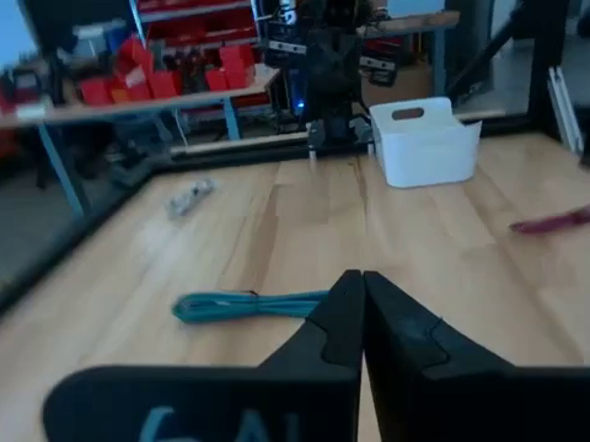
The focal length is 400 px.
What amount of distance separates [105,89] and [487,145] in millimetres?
2193

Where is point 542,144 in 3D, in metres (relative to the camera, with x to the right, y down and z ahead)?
(0.416, -0.129, 0.632)

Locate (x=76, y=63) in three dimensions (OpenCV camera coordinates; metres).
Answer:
(-1.350, -0.982, 2.599)

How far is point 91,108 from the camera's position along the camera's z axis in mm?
2361

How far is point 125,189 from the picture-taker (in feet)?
2.345

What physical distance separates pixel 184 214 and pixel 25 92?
2.578m

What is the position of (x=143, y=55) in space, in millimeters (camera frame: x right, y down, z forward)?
(-834, -914, 2283)

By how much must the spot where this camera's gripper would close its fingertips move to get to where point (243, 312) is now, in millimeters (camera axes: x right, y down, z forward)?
(-66, 63, 260)

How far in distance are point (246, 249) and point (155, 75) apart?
2044 millimetres

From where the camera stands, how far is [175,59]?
7.503ft

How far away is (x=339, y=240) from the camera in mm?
463

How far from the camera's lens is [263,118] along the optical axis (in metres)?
3.877

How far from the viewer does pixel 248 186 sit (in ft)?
2.203

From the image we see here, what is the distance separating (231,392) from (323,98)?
28.14 inches

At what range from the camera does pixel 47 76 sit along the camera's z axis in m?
2.557

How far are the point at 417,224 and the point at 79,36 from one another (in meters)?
4.231

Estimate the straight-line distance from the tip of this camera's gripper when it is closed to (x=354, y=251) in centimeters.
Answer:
33.4

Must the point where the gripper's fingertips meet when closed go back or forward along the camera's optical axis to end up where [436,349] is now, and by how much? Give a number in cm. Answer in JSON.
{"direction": "back", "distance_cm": 4.6}

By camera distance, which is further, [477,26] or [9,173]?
[9,173]

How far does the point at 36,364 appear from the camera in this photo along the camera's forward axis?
1.187ft

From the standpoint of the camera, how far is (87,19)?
391.1 cm

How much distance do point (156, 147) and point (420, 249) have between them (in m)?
3.586

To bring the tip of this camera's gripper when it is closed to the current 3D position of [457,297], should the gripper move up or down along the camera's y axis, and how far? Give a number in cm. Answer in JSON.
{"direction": "down", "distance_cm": 4.8}

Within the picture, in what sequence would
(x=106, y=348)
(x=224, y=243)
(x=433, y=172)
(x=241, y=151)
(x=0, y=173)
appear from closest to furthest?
(x=106, y=348) → (x=224, y=243) → (x=433, y=172) → (x=241, y=151) → (x=0, y=173)

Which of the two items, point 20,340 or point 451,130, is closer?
point 20,340

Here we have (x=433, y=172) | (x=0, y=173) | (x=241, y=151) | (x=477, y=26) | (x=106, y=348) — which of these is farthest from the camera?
(x=0, y=173)

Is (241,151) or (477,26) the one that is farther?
(477,26)
